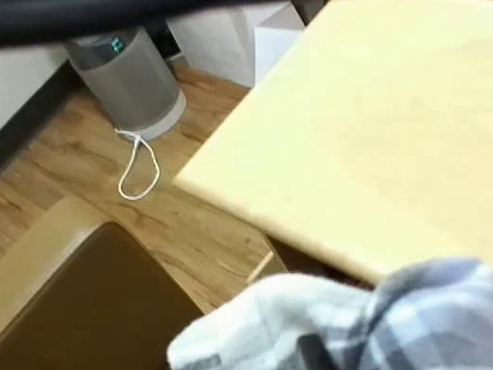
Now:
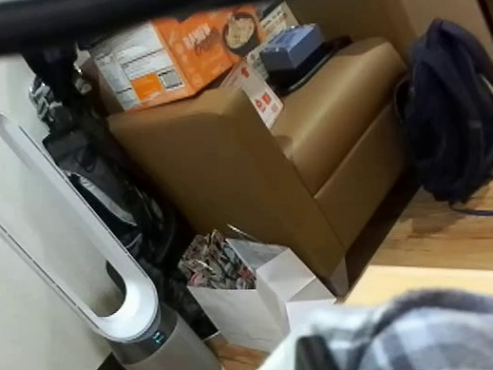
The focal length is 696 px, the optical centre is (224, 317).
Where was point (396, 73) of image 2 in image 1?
out of view
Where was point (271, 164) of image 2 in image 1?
out of view
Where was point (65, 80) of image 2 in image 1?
out of view
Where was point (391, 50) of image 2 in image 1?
out of view
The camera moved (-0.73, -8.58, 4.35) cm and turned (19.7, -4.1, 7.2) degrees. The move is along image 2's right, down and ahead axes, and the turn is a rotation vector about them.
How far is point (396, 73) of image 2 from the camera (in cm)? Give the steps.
Same point in image 1: out of view, so can't triangulate
Estimated depth ~ 214.9 cm
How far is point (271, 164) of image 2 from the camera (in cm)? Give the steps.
Same point in image 1: out of view, so can't triangulate
Estimated depth ~ 189.8 cm
